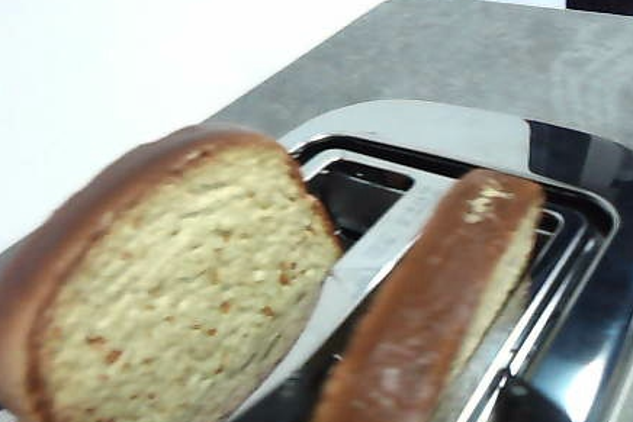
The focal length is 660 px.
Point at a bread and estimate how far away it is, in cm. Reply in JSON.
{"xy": [145, 309], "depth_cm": 16.7}
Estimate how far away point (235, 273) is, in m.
0.190
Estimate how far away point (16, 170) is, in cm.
53.8
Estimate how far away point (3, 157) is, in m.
0.526
